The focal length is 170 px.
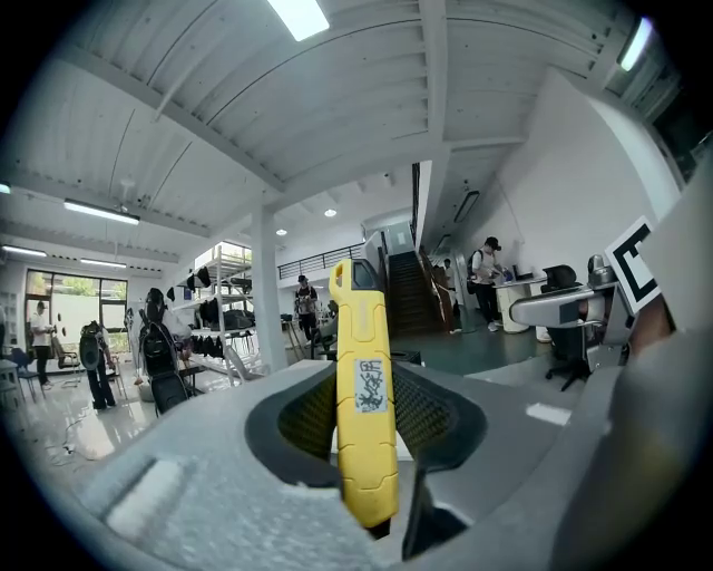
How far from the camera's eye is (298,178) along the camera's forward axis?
1.864 metres

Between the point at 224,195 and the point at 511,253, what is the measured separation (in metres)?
4.652

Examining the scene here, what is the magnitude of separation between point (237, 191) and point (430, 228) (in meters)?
3.955

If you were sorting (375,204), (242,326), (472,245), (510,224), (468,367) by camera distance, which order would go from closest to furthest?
(468,367)
(242,326)
(510,224)
(472,245)
(375,204)

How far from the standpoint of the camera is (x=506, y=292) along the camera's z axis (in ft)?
6.495

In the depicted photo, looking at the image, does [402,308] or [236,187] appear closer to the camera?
[236,187]

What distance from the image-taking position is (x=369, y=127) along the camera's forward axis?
1.356 m

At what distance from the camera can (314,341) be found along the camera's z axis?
1.918 metres

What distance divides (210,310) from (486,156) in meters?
3.983

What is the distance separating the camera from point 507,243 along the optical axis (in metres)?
2.376

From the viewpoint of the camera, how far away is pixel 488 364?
1.385 metres

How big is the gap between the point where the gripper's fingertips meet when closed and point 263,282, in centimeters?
209.5

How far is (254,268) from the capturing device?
191.7cm

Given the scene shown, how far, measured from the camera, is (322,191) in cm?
196.5

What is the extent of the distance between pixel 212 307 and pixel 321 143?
83.06 inches

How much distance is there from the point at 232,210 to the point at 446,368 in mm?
3693

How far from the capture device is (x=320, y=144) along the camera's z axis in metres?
1.492

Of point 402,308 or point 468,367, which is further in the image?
point 402,308

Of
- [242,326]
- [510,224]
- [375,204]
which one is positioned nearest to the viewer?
[242,326]

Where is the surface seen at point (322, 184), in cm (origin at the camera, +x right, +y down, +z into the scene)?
(-42.8, -115.4, 184.6)

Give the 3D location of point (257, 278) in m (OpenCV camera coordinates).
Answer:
(-1.229, -0.021, 1.884)

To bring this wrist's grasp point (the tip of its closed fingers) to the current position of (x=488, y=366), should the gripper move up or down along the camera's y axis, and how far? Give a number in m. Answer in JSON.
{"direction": "down", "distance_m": 0.828}

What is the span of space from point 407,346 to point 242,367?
2399 millimetres

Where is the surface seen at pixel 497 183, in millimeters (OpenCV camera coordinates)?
(2349, -1629, 2104)

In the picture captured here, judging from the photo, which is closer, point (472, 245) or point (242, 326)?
point (242, 326)

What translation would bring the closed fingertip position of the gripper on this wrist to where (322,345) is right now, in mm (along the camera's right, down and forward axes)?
(-430, 725, 1790)

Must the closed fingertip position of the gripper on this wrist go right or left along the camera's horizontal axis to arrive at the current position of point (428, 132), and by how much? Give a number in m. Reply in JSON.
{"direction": "right", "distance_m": 0.759}
